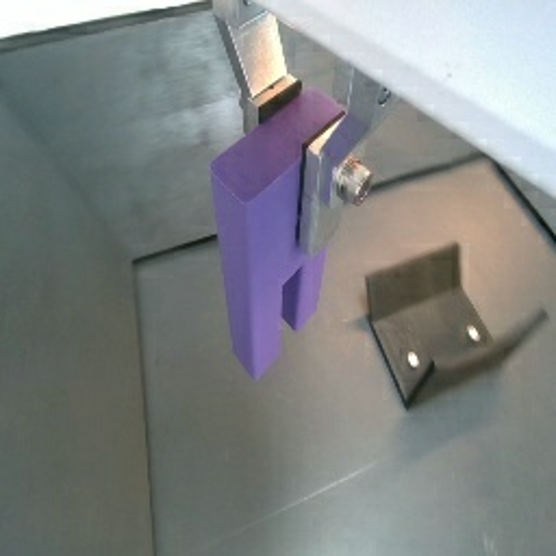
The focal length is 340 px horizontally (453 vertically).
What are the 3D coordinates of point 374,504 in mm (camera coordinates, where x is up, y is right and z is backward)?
(-150, 92, -301)

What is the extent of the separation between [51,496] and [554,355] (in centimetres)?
48.6

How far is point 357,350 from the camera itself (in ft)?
1.212

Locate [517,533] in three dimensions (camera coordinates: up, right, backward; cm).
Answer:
(-16.4, 21.3, -29.2)

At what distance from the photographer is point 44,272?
12.29 inches

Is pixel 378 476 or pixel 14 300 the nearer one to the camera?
pixel 14 300

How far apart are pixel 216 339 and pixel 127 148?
0.658ft

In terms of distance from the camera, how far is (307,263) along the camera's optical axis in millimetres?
183

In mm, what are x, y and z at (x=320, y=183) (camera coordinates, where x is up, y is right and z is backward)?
(28, 19, -130)

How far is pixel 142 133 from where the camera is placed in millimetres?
402

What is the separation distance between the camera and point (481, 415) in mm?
337

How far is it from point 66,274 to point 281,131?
284mm

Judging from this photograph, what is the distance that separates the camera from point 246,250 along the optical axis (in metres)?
0.138

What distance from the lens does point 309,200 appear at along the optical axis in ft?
0.450

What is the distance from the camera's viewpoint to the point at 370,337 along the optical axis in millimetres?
376

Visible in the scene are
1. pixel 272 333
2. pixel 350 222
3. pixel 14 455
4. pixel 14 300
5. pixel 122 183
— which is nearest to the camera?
pixel 272 333

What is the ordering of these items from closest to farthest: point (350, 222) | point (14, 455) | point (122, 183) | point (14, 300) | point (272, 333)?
point (272, 333), point (14, 455), point (14, 300), point (122, 183), point (350, 222)

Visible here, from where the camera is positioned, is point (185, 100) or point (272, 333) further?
point (185, 100)

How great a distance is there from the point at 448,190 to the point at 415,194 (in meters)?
0.049

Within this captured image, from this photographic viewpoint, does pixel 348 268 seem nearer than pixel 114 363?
No

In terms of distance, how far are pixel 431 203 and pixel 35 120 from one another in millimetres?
498

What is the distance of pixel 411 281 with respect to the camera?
1.245ft

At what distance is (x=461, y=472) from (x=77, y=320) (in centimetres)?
37.5
